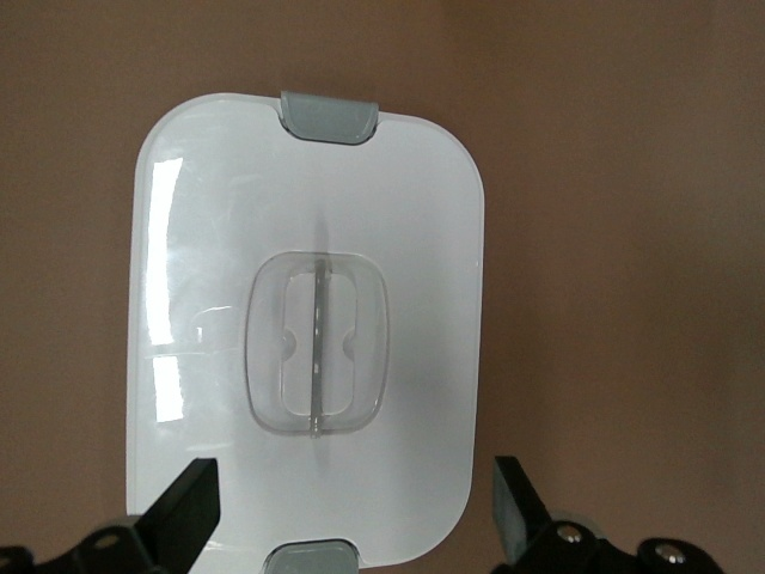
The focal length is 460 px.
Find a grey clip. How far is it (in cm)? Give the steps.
Position in the image: (314, 118)
Opposite edges: (282, 113), (376, 126)
Apparent span = √((376 - 282)² + (126 - 113)²) = 95 px
True span ≈ 6.2 cm
Depth = focal length × true span / apparent span = 460 × 6.2 / 95 = 30.0 cm
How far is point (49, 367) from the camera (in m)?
0.280
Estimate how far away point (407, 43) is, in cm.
33.0
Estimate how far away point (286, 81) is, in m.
0.311
